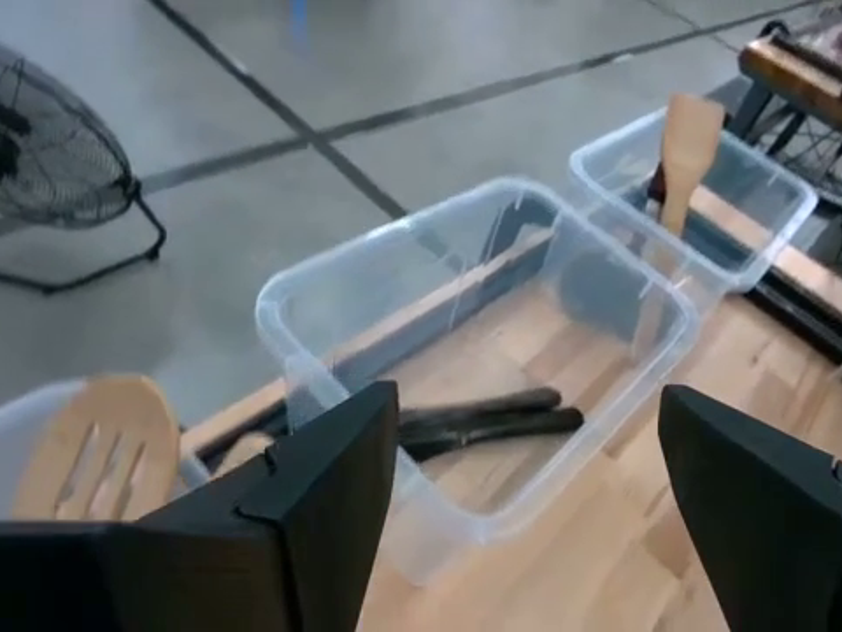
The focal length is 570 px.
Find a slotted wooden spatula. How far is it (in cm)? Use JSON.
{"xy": [90, 448], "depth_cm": 23.1}
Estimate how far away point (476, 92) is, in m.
2.800
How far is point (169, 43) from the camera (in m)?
2.375
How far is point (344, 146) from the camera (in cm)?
220.3
